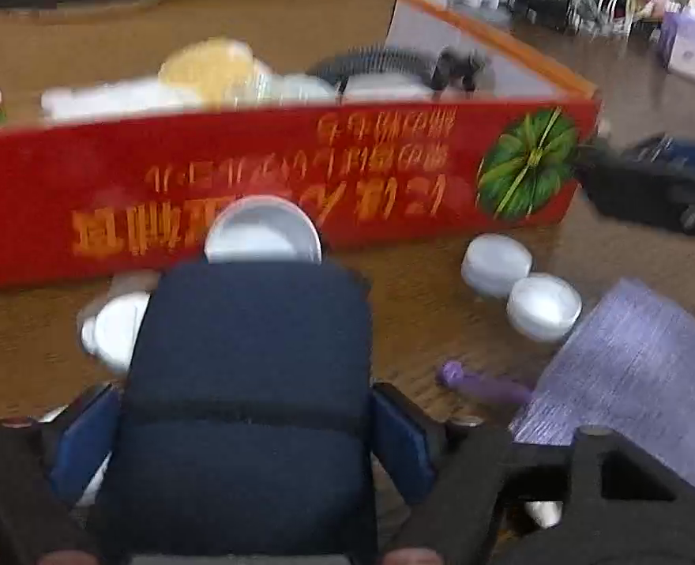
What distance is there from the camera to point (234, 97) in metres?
0.249

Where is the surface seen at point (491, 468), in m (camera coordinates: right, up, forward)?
(0.023, -0.029, 0.089)

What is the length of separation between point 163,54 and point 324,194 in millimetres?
230

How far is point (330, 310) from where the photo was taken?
6.20 inches

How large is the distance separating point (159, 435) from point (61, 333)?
0.099m

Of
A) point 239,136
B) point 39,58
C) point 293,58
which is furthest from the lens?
point 293,58

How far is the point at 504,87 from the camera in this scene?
31.8 cm

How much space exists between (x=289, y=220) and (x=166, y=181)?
0.047 meters

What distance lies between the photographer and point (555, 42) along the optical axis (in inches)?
25.37

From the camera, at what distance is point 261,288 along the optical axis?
0.163 m

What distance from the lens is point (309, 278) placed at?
0.547 feet

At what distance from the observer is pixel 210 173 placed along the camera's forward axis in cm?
20.6

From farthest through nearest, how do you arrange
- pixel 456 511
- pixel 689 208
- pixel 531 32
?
pixel 531 32 > pixel 689 208 > pixel 456 511

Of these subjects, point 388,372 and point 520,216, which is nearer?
point 388,372

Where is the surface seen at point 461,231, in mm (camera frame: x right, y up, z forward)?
(54, 23, 273)

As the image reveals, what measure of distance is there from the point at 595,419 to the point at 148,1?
365 mm

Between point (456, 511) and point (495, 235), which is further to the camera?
point (495, 235)

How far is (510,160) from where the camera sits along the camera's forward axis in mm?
255

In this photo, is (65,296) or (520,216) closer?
(65,296)

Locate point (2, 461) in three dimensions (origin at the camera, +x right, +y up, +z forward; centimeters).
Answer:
(-5.2, -2.9, 7.7)

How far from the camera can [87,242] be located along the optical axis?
0.678ft

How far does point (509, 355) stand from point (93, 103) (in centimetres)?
21.4
